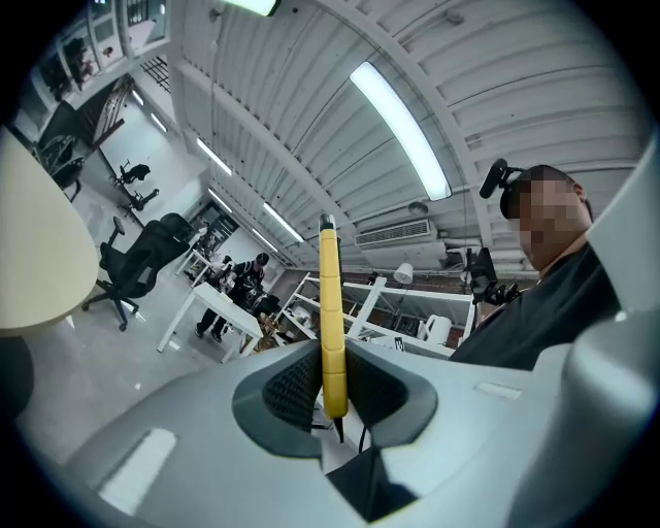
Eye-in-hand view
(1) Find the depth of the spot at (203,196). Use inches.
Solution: Roughly 189.4 inches from the viewpoint.
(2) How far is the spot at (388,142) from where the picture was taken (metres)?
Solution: Around 1.301 metres.
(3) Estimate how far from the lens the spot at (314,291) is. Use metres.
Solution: Estimated at 3.681 metres.
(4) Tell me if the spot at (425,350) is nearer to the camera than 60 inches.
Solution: yes
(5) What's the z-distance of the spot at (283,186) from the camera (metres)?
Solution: Looks like 2.907 metres.
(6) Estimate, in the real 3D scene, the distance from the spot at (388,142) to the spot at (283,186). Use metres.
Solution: Just about 2.247 metres.
